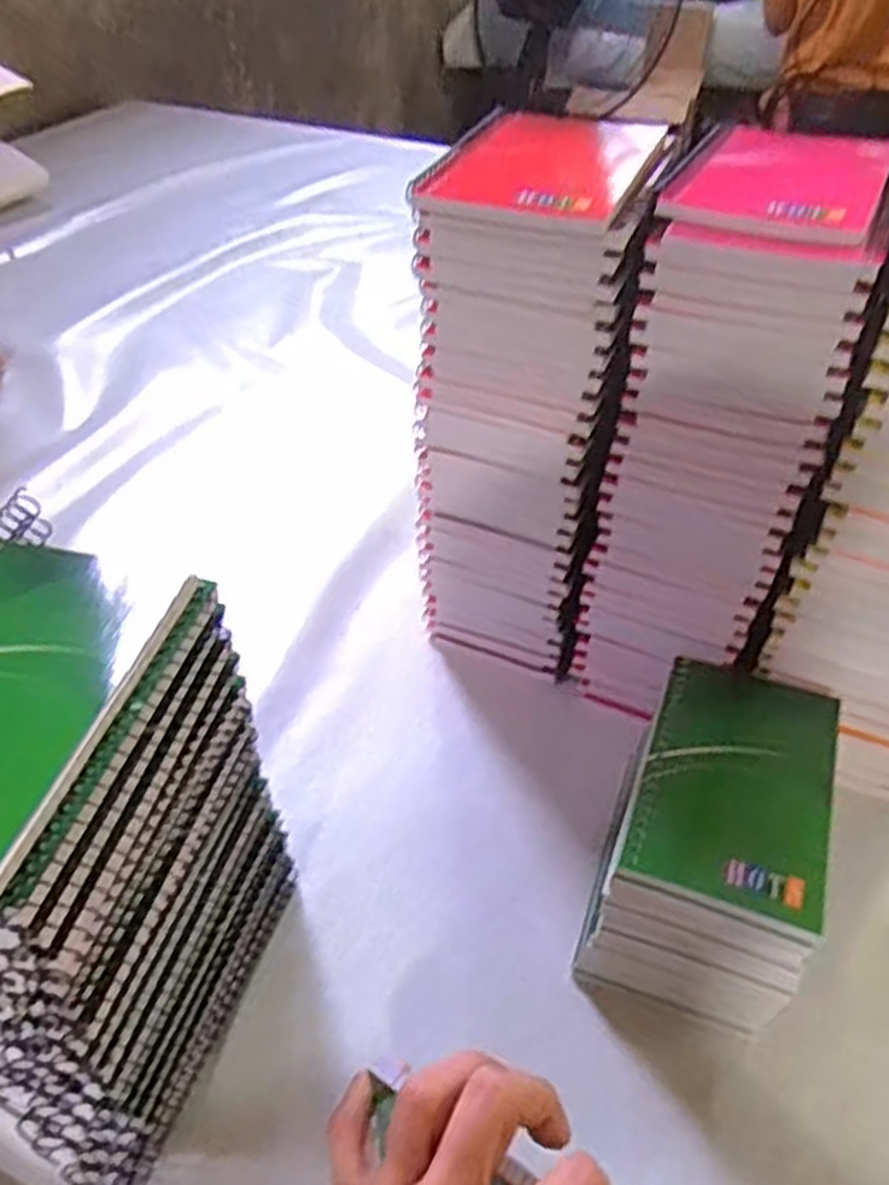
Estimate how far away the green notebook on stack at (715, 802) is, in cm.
39.6
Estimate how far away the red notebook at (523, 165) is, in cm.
40.8
